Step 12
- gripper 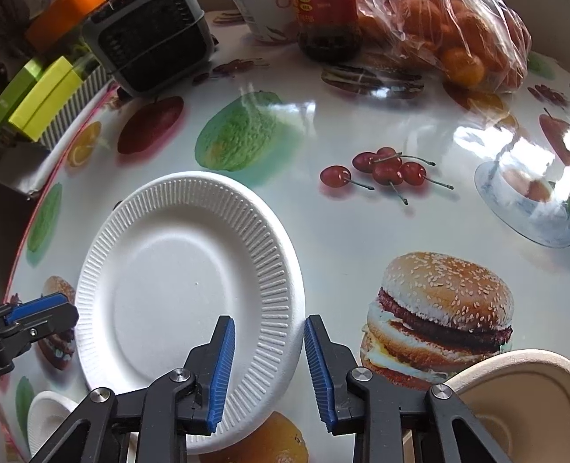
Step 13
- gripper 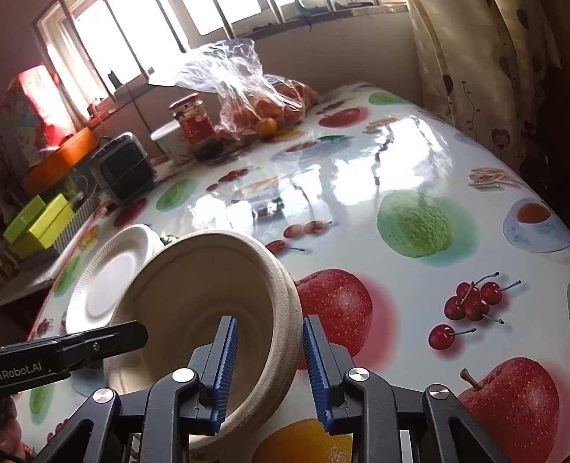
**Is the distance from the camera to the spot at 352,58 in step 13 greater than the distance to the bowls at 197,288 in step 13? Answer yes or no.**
Yes.

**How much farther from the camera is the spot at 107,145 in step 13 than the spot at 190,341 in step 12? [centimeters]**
30.6 centimeters.

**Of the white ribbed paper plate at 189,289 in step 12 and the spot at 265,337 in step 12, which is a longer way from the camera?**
The white ribbed paper plate at 189,289 in step 12.

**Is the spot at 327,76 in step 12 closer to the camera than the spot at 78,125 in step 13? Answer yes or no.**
Yes.

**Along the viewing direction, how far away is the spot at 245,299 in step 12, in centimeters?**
About 13.8 centimeters.

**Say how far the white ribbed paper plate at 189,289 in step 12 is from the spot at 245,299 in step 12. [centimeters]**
About 3.8 centimeters.

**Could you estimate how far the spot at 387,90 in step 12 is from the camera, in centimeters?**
About 19.5 centimeters.

